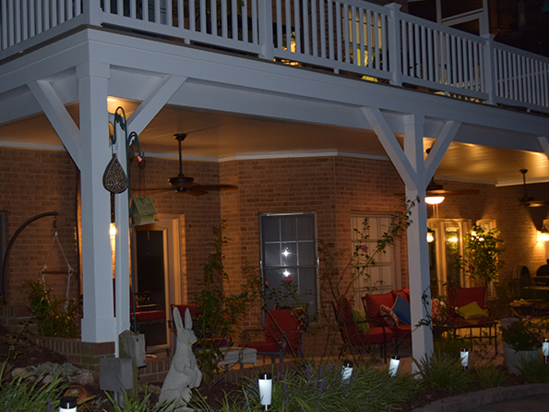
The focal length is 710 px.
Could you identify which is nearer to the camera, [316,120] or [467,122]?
[316,120]

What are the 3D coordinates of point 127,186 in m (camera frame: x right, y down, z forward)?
(-1.17, -0.16, 5.68)

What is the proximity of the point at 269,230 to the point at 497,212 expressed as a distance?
23.2ft

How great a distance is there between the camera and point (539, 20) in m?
11.4

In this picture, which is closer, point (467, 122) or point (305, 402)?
point (305, 402)

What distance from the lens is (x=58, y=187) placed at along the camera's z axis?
31.2 feet

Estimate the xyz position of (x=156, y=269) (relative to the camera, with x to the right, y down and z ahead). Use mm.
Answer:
(-1794, 961, 10825)

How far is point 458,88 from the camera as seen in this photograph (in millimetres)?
8948

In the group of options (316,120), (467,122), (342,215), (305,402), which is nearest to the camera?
(305,402)

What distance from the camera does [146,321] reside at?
9.94 metres

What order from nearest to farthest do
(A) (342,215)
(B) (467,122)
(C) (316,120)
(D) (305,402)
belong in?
(D) (305,402) < (C) (316,120) < (B) (467,122) < (A) (342,215)

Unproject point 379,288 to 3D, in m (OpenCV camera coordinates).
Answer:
(1.75, 1.37, 11.78)

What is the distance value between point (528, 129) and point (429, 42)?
230cm

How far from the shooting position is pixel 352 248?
11.1 m

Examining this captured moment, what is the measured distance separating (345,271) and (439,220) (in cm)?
436

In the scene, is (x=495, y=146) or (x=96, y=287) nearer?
(x=96, y=287)

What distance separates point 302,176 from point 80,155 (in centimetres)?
577

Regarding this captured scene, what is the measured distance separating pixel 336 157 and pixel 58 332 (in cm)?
534

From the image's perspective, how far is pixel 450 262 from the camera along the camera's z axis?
1460cm

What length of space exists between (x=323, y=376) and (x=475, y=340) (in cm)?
586

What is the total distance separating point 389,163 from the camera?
11947 mm

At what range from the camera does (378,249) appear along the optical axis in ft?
25.2

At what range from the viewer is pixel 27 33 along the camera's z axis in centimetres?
677
